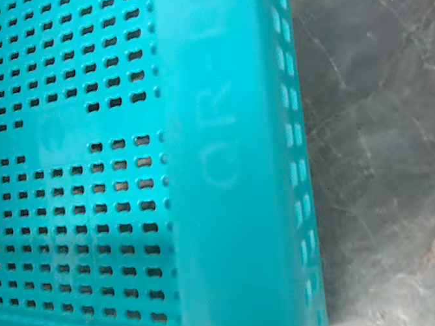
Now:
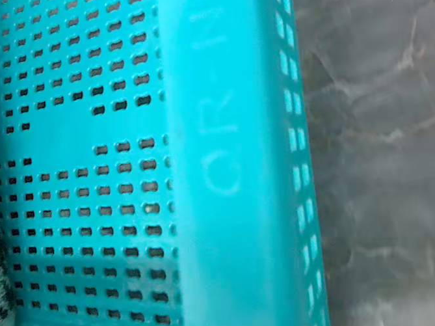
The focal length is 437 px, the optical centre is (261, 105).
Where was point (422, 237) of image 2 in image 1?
out of view
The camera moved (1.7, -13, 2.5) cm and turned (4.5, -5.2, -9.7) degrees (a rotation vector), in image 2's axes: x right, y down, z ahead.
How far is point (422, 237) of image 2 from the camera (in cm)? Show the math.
Same point in image 1: out of view, so can't triangulate
Depth by eye ≈ 14.6 cm
